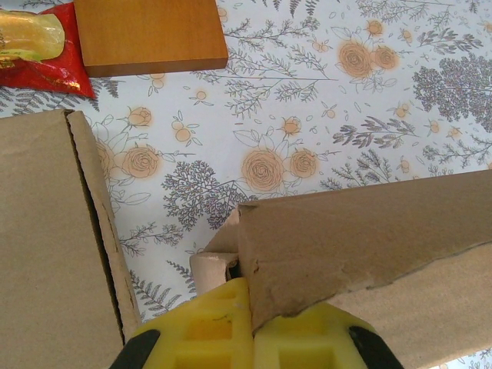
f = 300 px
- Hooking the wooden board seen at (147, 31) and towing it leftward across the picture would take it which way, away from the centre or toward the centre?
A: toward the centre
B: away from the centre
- B: away from the centre
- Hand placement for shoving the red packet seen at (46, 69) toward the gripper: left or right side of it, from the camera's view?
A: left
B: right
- A: left
